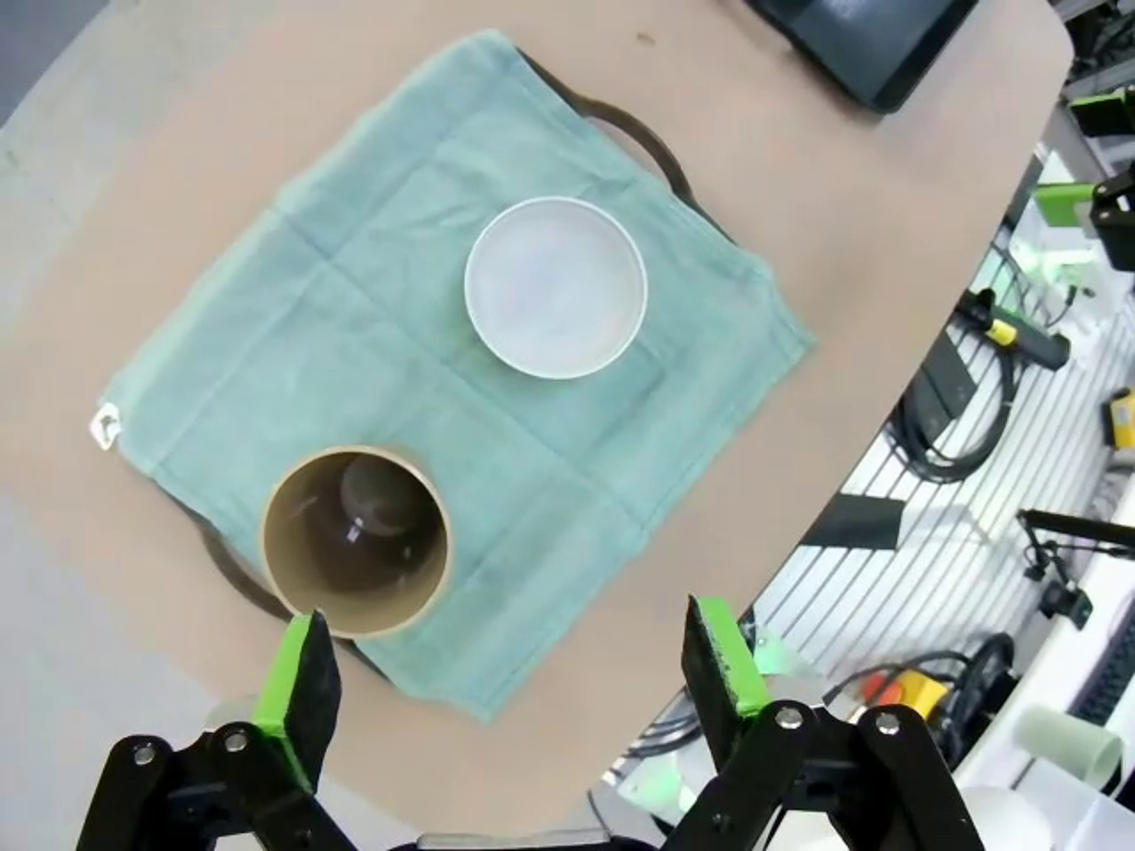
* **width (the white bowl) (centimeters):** 11.4
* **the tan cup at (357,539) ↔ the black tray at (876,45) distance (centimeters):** 62.7
